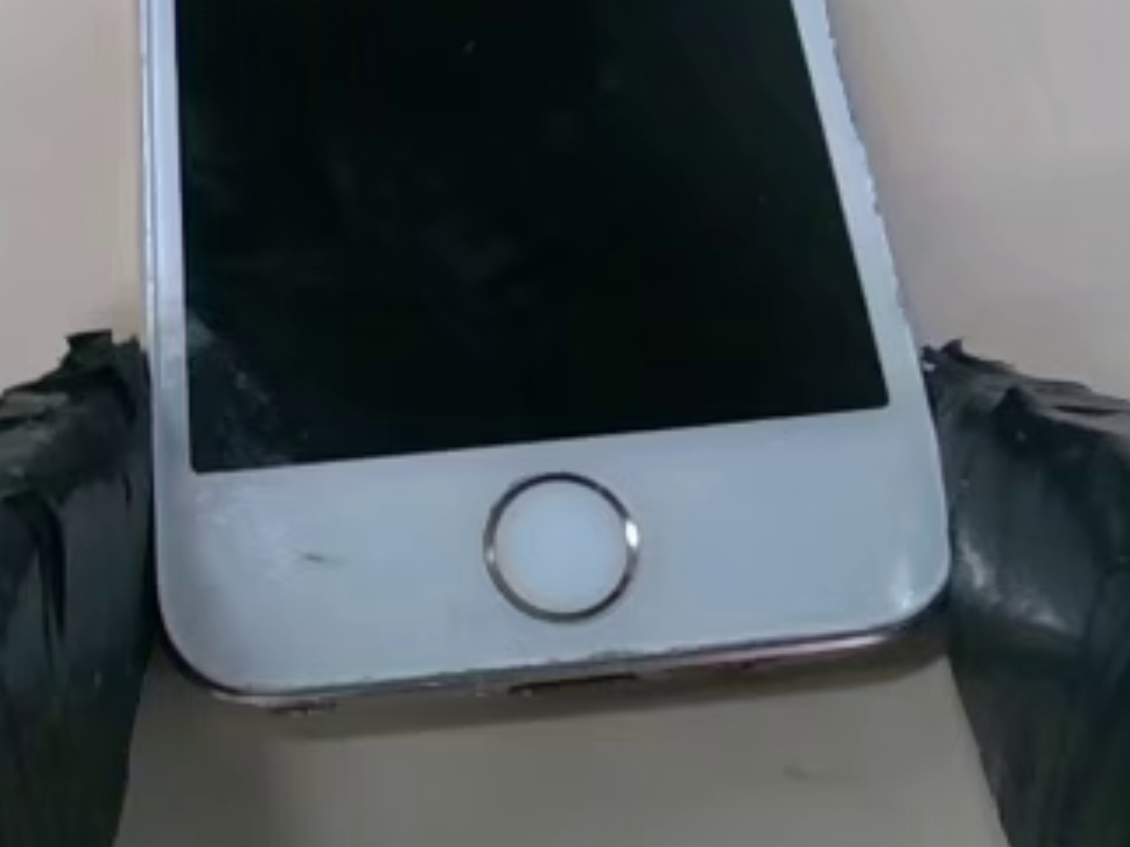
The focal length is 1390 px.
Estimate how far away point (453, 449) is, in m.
0.094
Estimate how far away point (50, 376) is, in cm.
9.7
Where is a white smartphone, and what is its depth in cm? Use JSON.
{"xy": [540, 390], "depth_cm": 9.6}
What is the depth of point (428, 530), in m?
0.092
